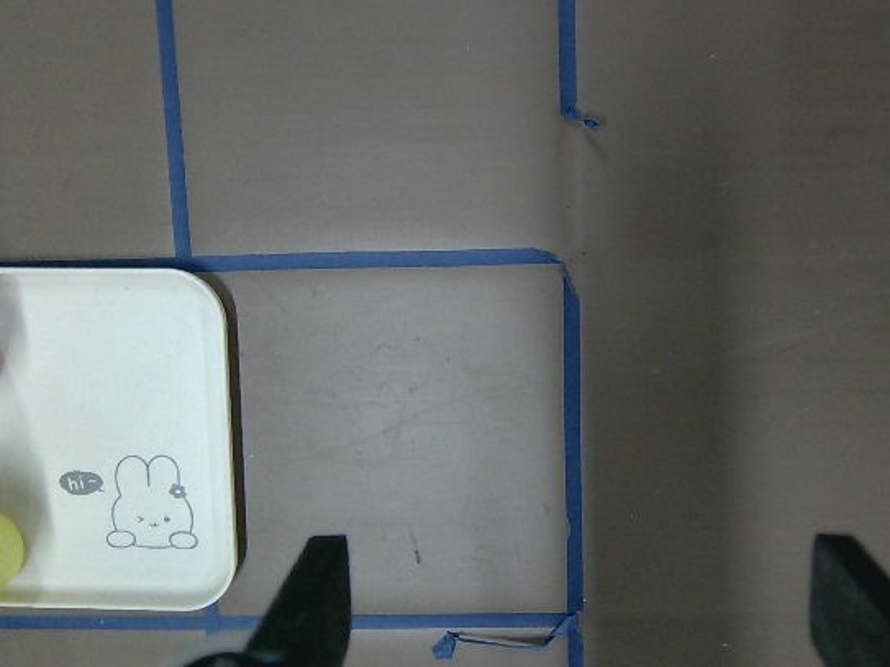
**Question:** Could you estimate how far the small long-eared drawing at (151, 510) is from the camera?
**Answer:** Around 49.0 cm.

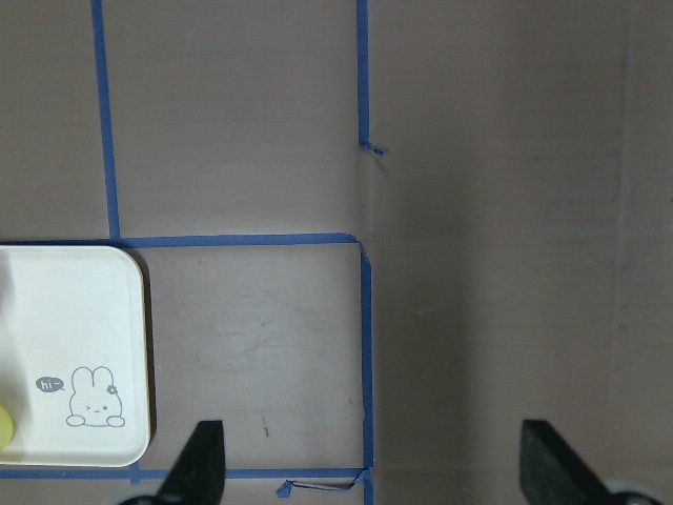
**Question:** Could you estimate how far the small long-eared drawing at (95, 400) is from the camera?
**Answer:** Around 48.7 cm.

